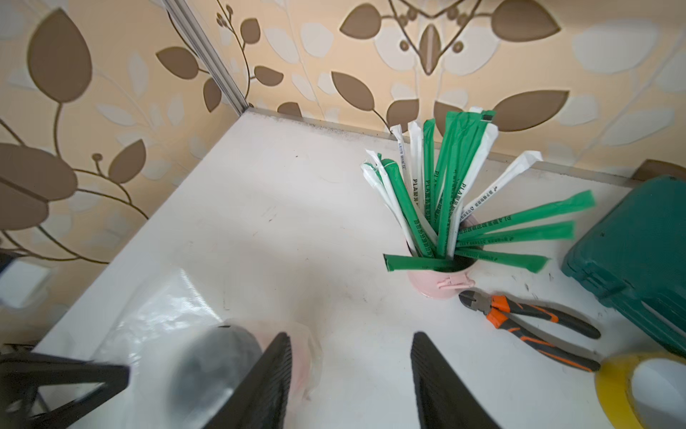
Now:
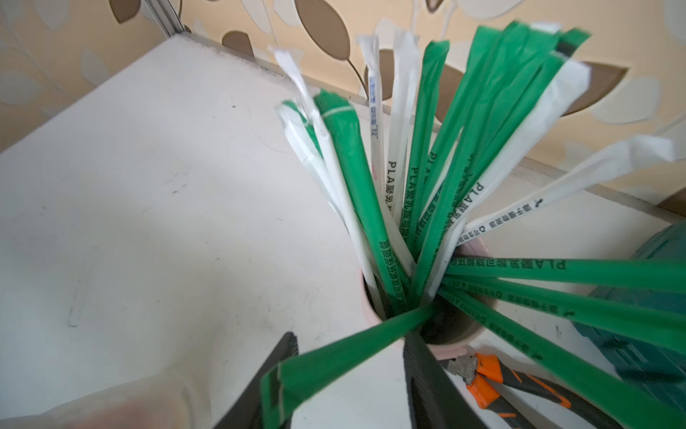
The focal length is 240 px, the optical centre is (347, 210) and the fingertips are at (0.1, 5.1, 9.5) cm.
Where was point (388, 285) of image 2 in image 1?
[423, 251]
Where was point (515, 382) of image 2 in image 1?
[518, 309]
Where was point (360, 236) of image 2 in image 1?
[405, 223]
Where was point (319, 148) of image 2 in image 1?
[381, 179]
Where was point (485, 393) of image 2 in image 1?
[498, 317]
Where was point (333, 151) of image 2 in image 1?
[388, 182]
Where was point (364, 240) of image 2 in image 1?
[407, 225]
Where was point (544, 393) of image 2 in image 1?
[539, 314]
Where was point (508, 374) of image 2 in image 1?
[514, 305]
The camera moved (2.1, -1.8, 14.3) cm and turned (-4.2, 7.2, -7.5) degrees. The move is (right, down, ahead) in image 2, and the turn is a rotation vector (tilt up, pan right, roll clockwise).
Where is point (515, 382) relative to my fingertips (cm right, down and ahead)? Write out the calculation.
Same point in image 1: (518, 309)
Lens distortion: small
Corrected for the turn = (518, 309) rotated by (4.2, -7.2, 7.5) degrees = (461, 300)
Disparity in y = 300 - 382 = -82 px
Pixels from centre = 300 - 210 = 90 px
Depth = (focal length * move down - pixels from centre * move ahead) / disparity = (240 * (-1.8) - 90 * 14.3) / (-82) = (-432 - 1287) / (-82) = -1719 / (-82) = 21.0 cm
Right of the camera: about 14.6 cm
Down from the camera: about 14.0 cm
From the fingertips = (right, down, depth) - fingertips = (14.6, 14.0, 21.0) - (0.1, 5.1, 9.5) = (14.5, 8.9, 11.5) cm
Would the fingertips close on that exact spot? no
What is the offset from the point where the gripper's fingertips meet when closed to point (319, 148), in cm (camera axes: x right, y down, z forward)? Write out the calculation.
Same point in image 1: (381, 179)
Lens distortion: small
Corrected for the turn = (381, 179) rotated by (4.2, -7.2, 7.5) degrees = (356, 164)
Disparity in x = 356 - 319 = 37 px
Pixels from centre = 356 - 347 = 9 px
Depth = (focal length * move right - pixels from centre * move ahead) / disparity = (240 * 2.1 - 9 * 14.3) / 37 = (504 - 128.7) / 37 = 375.3 / 37 = 10.1 cm
Right of the camera: about -1.2 cm
Down from the camera: about -2.4 cm
From the fingertips = (right, down, depth) - fingertips = (-1.2, -2.4, 10.1) - (0.1, 5.1, 9.5) = (-1.3, -7.5, 0.6) cm
Would the fingertips close on that exact spot? no
